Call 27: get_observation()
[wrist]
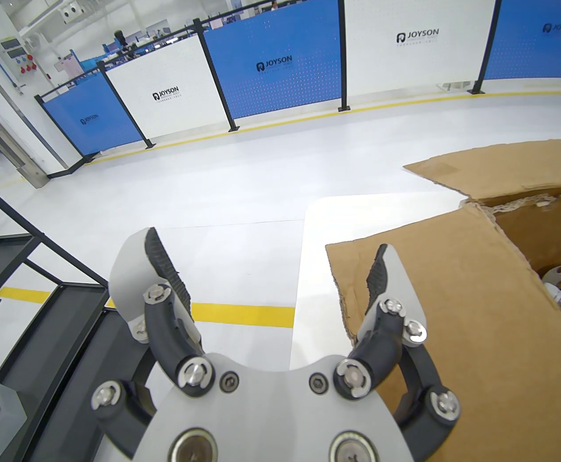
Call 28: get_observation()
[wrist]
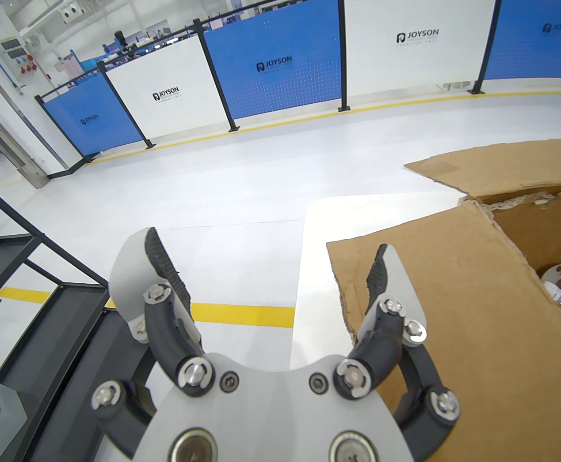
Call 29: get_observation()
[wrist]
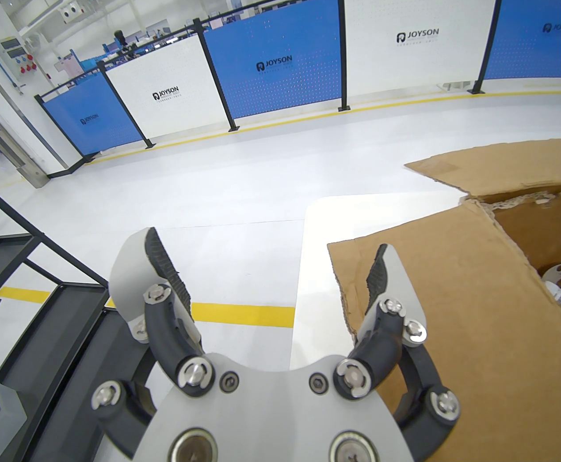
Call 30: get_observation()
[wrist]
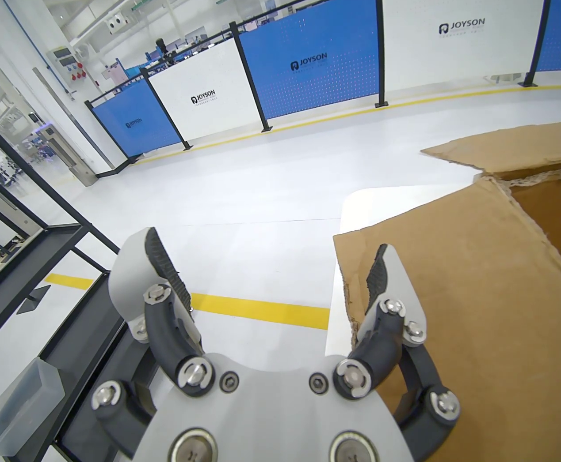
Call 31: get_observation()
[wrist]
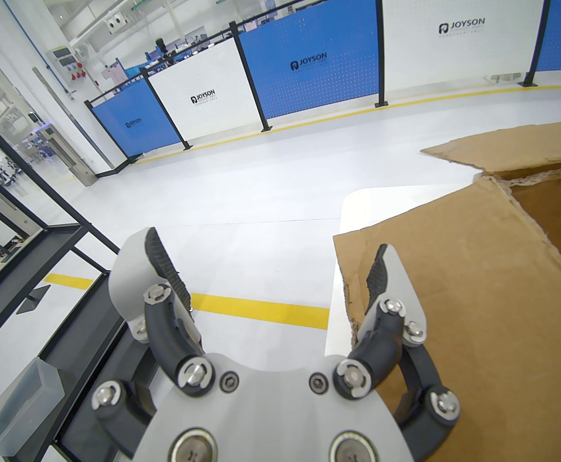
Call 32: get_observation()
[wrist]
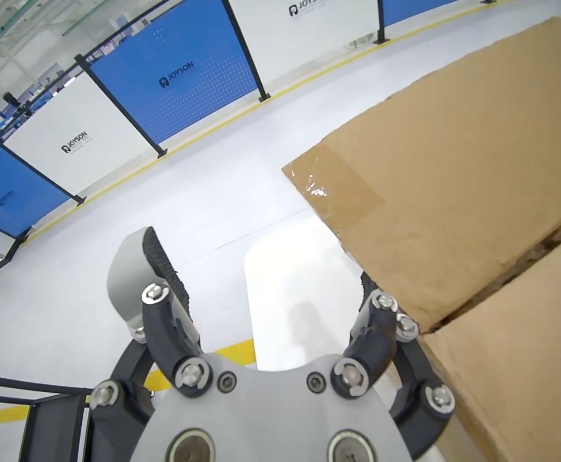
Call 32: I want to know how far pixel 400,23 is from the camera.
I'd estimate 2.25m.
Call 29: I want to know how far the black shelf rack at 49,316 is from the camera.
Depth: 0.77m.
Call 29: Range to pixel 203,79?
The camera is 2.41m from pixel 203,79.
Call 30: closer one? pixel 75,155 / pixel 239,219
Pixel 239,219 is closer to the camera.
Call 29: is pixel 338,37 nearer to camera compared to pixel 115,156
yes
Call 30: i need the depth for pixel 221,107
Pixel 221,107 sits about 2.77m away.
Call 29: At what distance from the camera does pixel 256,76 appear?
Estimated at 2.37m.
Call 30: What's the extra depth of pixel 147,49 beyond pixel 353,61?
Looks like 3.12m.
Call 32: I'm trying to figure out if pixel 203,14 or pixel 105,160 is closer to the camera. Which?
Pixel 203,14 is closer.
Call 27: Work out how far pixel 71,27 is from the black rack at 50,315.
Roughly 7.67m.
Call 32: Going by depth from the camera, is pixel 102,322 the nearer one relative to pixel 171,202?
yes
